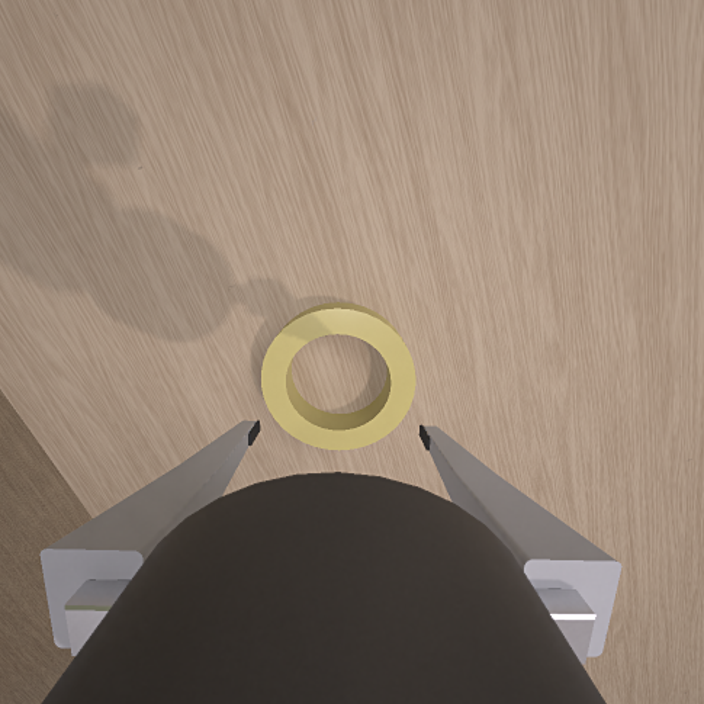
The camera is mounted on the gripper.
**Of pixel [466, 19] and pixel [685, 440], which has the smaller depth?**
pixel [466, 19]

**distance camera pixel [396, 307]
In millimetres, please.**
228

**What distance is there between pixel [150, 83] and pixel [352, 148]? In millimetres, please.**
129

**If I'm looking through this camera, how far away is pixel [552, 267]? In millimetres, please.**
219

**What's the distance from my viewpoint to pixel [352, 148]? In millimetres, please.**
193

